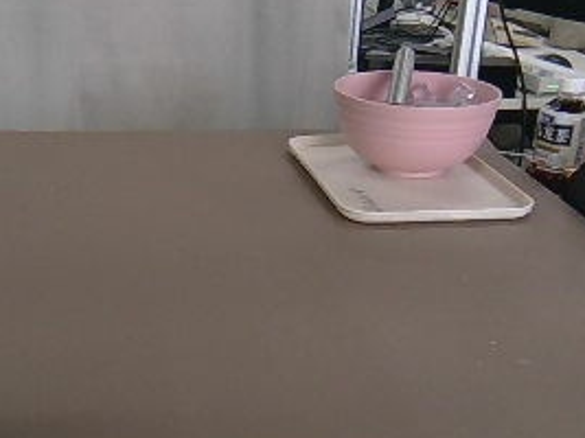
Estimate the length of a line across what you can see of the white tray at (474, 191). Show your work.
Real size ≈ 25.3 cm
Edges: (310, 171), (530, 207)
Size in the image = sqrt((530 - 310)^2 + (207 - 171)^2) = 223 px
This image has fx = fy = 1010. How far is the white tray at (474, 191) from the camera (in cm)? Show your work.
Depth = focal length * real size / size in the image = 1010 * 25.3 / 223 = 114.6 cm
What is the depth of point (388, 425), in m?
0.705
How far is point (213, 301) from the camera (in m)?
0.881
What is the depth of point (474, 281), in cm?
93.4
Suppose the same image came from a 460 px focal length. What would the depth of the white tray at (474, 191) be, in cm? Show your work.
Depth = focal length * real size / size in the image = 460 * 25.3 / 223 = 52.2 cm
